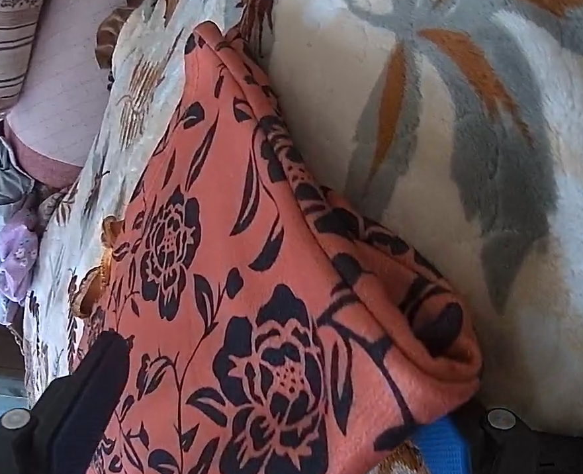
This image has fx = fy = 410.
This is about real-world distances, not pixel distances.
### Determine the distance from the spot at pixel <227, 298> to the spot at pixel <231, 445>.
Around 2.2 inches.

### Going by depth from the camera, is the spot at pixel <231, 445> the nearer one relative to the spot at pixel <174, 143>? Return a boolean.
True

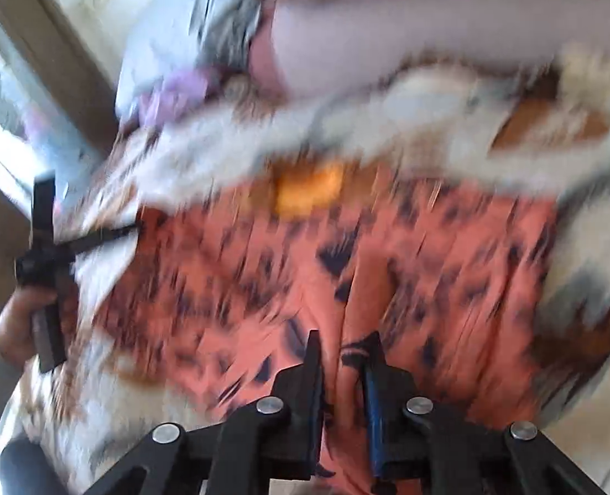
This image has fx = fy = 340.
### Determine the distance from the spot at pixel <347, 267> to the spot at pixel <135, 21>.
Around 44.5 inches.

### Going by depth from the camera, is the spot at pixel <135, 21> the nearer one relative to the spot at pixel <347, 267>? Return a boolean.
False

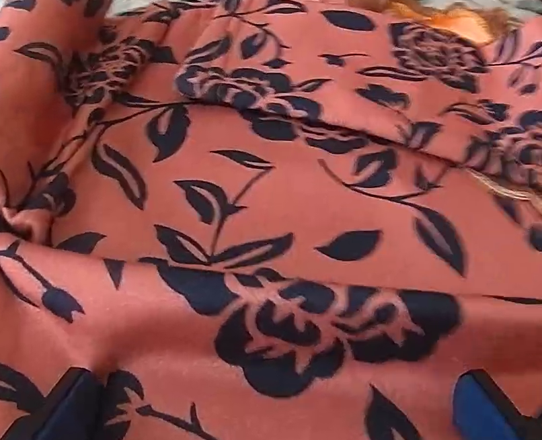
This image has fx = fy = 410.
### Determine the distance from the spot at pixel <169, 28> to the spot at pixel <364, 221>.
Around 6.8 inches.

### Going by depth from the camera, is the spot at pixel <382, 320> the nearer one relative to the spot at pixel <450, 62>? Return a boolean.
True

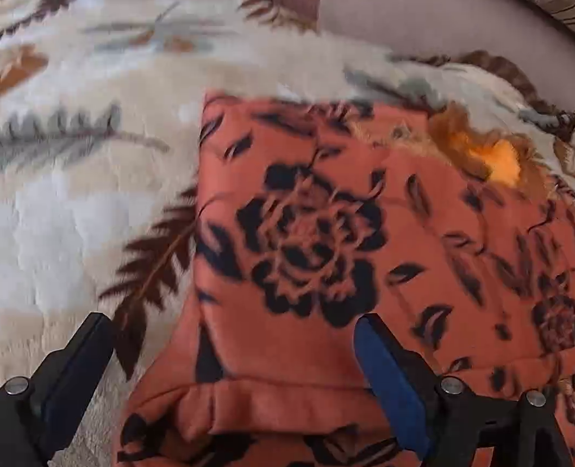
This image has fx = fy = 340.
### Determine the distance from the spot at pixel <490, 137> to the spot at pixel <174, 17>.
Around 13.6 inches.

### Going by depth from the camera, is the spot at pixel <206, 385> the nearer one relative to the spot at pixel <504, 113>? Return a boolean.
True

